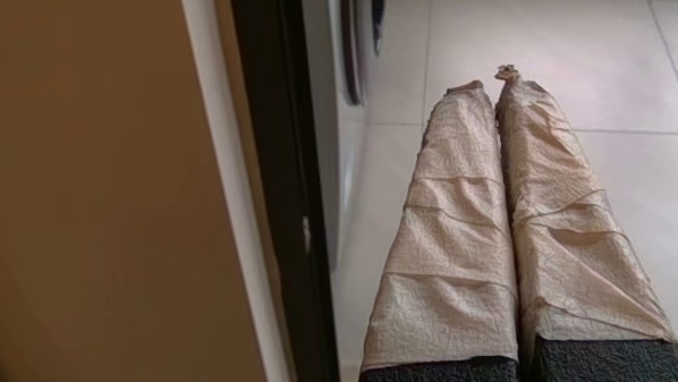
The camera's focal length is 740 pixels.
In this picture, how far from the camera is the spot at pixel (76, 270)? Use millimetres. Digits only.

765

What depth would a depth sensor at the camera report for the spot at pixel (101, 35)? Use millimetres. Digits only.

551

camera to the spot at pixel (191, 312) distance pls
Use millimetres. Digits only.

779

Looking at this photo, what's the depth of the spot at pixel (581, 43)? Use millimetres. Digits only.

1817

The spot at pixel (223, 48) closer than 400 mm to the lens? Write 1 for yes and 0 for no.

0

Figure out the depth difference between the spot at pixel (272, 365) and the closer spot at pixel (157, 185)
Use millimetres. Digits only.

218

